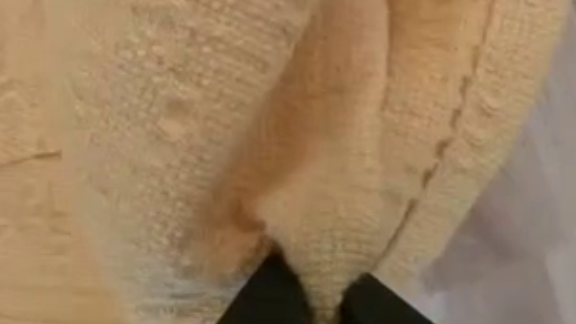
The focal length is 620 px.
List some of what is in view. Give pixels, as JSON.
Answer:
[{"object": "cloth", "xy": [329, 227]}, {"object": "towel", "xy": [285, 220]}]

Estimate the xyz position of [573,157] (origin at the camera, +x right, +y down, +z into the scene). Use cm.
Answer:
(8.1, -0.1, 18.1)

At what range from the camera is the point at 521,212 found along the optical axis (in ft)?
0.603

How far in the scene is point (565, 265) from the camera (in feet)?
0.612

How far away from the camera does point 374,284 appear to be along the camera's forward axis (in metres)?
0.093

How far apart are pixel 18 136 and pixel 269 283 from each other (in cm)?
9.9

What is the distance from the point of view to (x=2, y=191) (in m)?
0.160

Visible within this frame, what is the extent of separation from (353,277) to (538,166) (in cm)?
10.7

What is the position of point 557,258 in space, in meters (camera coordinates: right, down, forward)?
(0.080, 0.029, 0.186)

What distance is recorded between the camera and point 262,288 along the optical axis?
88mm

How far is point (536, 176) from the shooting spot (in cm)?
18.2

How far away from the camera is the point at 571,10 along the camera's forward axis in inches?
6.81

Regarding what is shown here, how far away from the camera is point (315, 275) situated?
9.6 cm
